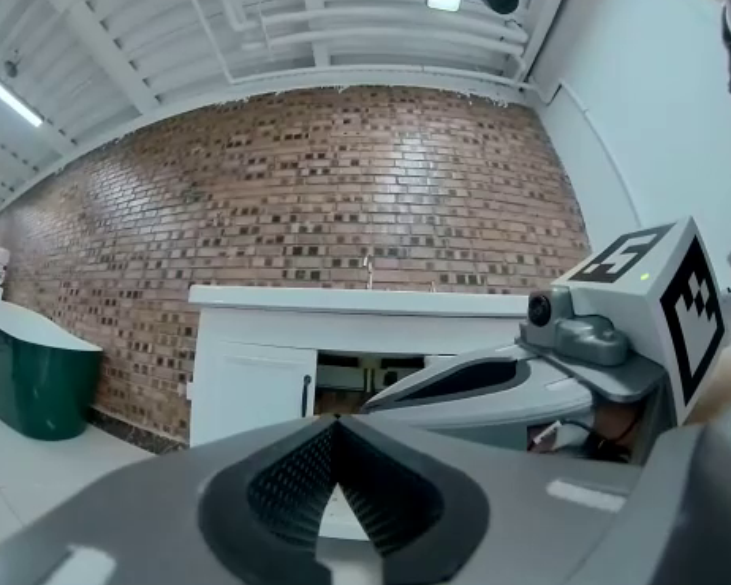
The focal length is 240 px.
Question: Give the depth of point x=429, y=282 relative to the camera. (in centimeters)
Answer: ~112.2 cm

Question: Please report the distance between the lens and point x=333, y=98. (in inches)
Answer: ~57.3 in

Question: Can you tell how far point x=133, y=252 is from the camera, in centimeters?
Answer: ~109.6 cm

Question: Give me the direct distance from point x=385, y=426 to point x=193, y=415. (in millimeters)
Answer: ~674 mm

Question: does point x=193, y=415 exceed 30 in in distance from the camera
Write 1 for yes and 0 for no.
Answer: 0

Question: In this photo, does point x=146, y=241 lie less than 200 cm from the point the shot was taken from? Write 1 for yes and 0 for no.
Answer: 1

